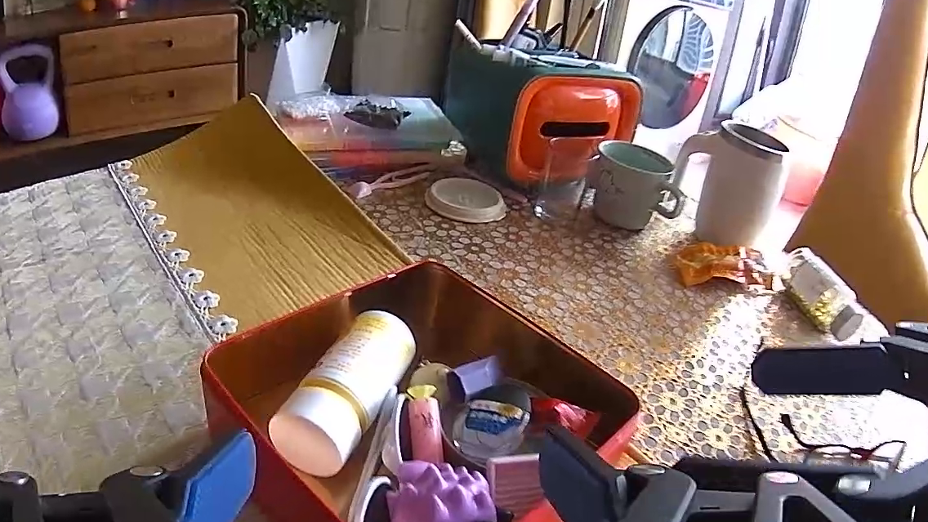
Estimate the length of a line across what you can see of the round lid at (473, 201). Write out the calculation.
Actual size ≈ 8.3 cm
Edge pixels: (424, 197), (505, 204)
Size in the image = √((505 − 424)² + (204 − 197)²) = 81 px
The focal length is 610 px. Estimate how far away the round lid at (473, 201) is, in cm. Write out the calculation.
Distance from the camera = focal length × actual size / size in the image = 610 × 8.3 / 81 = 62.5 cm
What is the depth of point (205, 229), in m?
0.54
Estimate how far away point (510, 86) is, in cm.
59.7
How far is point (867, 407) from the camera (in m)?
0.42
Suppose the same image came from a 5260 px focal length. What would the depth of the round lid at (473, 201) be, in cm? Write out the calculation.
Distance from the camera = focal length × actual size / size in the image = 5260 × 8.3 / 81 = 539.0 cm
